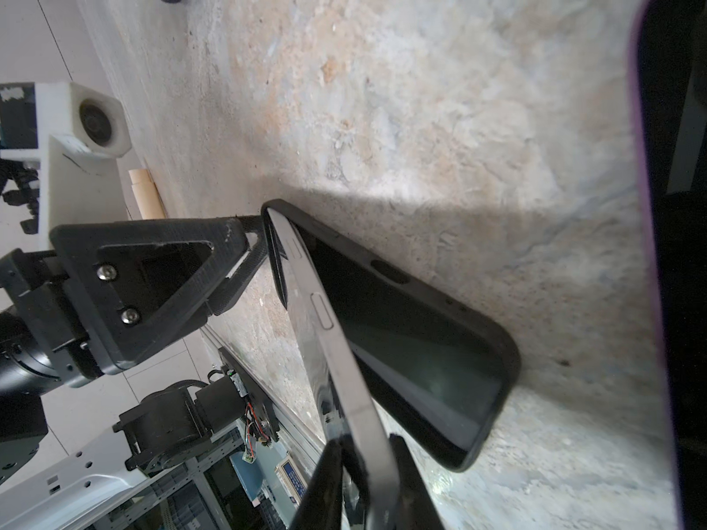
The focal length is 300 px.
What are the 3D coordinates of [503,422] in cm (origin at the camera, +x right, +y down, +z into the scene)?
(5.4, 5.3, 10.2)

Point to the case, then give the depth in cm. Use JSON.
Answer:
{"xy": [446, 367], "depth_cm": 10.3}

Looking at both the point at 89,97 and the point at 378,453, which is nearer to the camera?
the point at 378,453

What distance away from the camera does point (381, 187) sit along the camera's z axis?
11.4 centimetres

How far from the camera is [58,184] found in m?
0.16

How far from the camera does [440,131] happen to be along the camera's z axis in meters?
0.09

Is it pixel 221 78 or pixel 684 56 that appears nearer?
pixel 684 56

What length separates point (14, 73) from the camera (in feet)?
1.62

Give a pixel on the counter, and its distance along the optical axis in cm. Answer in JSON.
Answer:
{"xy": [455, 138], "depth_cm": 8.6}

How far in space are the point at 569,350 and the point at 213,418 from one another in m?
0.45

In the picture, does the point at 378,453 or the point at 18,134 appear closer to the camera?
the point at 378,453

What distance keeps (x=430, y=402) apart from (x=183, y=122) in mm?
294

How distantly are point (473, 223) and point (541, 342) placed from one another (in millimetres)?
38

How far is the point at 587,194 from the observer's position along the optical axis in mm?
66

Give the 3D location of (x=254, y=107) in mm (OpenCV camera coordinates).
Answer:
(-54, -80, 169)

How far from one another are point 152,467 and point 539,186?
1.532ft

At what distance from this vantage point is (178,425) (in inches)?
14.63

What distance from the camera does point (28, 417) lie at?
0.664 feet

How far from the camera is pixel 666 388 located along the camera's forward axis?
0.189ft
